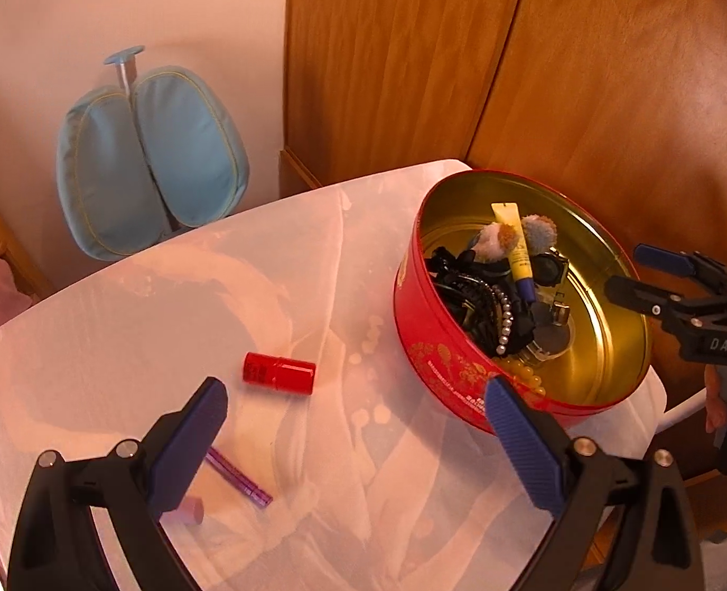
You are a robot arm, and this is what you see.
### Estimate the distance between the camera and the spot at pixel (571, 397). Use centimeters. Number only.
26.3

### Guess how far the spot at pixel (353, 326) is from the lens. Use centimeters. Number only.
28.2

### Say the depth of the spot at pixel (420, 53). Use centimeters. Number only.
43.5

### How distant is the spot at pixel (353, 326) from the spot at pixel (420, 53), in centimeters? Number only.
47.9

